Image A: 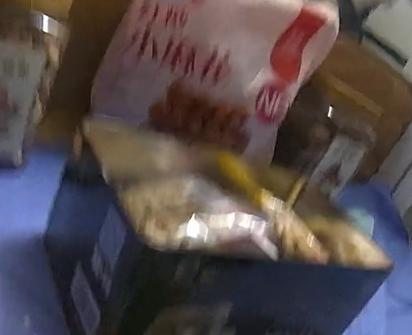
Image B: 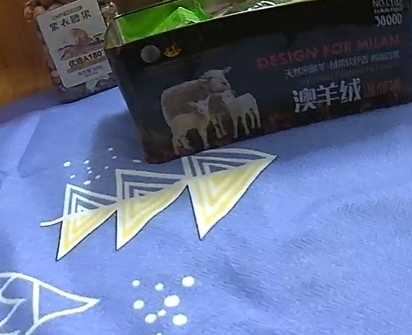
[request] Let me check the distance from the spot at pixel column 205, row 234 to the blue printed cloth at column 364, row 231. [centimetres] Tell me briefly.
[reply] That's roughly 8.0 cm.
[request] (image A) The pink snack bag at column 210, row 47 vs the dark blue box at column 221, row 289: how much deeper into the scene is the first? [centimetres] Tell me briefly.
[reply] It's 18.8 cm farther away.
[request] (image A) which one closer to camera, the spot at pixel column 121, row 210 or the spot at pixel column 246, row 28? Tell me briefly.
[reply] That's the spot at pixel column 121, row 210.
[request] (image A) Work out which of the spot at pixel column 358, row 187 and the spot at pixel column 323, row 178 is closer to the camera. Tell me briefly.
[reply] The spot at pixel column 323, row 178 sits closer.
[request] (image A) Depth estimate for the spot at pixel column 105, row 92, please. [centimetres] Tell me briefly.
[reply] Approximately 38.7 cm.
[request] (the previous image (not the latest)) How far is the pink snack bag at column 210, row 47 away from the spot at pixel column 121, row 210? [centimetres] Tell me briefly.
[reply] Estimated: 24.3 cm.
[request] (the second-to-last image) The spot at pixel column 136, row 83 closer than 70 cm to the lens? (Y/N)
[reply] Y
